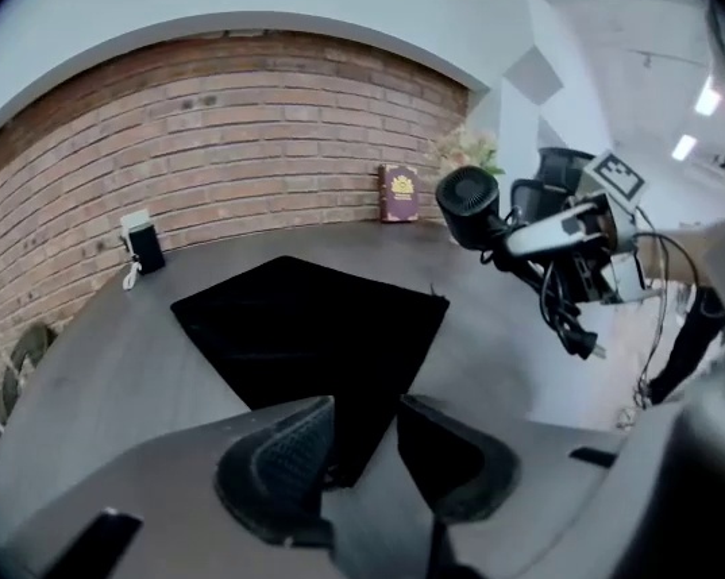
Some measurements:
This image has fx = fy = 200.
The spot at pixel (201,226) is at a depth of 22 inches.
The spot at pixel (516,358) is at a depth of 8 inches.
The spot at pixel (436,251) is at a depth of 20 inches.
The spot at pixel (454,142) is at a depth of 15 inches.
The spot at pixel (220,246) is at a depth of 21 inches.
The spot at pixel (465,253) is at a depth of 20 inches.
